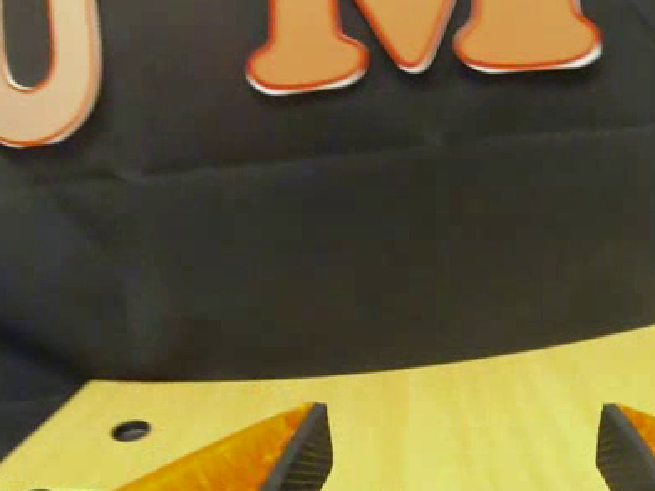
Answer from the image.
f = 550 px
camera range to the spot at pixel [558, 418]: 51 centimeters.
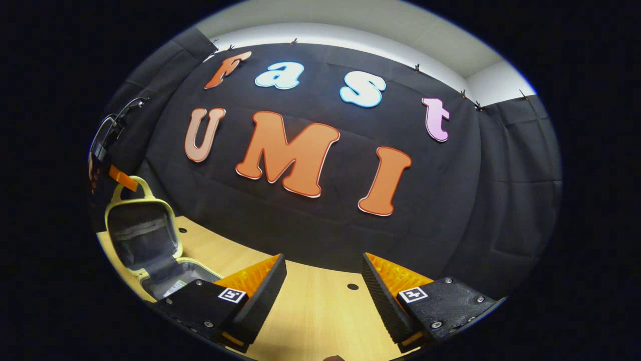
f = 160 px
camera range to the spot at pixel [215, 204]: 61 centimeters.
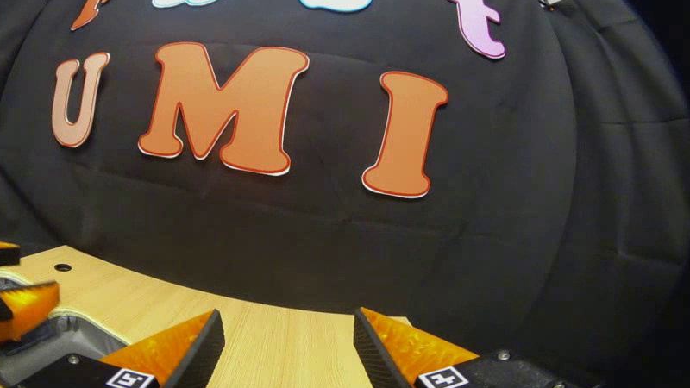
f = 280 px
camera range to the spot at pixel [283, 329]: 55 centimeters.
